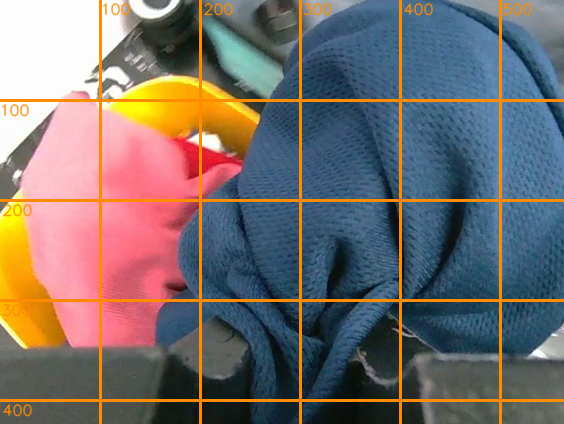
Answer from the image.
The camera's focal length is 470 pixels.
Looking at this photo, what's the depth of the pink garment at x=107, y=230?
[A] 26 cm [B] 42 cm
A
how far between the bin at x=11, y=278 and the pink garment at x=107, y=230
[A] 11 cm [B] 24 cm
A
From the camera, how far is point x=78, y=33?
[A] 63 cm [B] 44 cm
B
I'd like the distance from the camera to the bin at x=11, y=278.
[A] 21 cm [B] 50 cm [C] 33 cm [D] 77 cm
C
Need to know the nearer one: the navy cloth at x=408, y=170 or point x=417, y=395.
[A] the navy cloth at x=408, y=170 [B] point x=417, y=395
B
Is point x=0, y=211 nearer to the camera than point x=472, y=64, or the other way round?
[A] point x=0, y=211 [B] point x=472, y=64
B
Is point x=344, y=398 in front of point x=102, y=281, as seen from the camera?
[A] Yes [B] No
A
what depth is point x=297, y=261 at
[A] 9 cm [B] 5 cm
A
